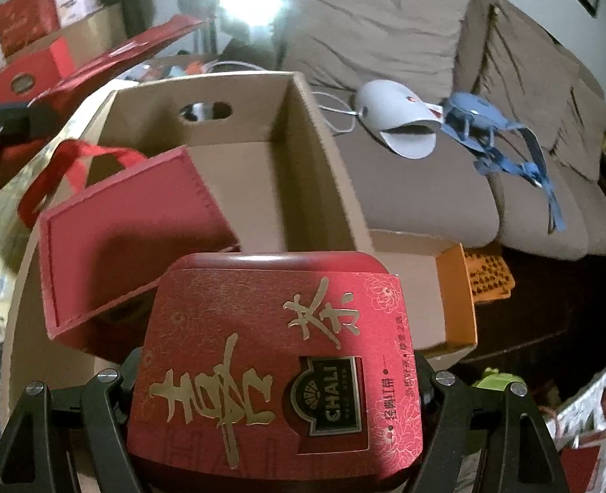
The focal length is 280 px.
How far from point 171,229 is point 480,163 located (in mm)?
742

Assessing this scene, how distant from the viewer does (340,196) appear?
0.18 m

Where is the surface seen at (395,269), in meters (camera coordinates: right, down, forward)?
(0.212, 0.052, 0.615)

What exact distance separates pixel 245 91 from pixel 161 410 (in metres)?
0.34

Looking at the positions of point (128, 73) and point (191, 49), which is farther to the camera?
point (191, 49)

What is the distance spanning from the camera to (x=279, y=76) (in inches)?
11.33

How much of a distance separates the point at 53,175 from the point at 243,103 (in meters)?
0.24

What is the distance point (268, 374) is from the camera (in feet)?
0.20

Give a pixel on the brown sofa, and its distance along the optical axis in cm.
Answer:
[443,32], 58.2 cm

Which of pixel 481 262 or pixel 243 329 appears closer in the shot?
pixel 243 329

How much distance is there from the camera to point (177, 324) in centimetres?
6.8

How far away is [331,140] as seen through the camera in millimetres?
219

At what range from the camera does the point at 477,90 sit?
0.73 m

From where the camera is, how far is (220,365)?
0.203 ft

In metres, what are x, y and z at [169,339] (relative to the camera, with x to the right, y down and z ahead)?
(-0.035, 0.025, 0.065)

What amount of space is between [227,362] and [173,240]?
9.9 centimetres

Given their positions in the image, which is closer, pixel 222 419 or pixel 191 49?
pixel 222 419

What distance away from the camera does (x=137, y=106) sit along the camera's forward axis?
0.27 m

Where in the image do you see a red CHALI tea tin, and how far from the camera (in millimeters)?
[274, 375], 61 millimeters

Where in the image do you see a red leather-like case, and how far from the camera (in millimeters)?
(133, 233), 138 millimeters
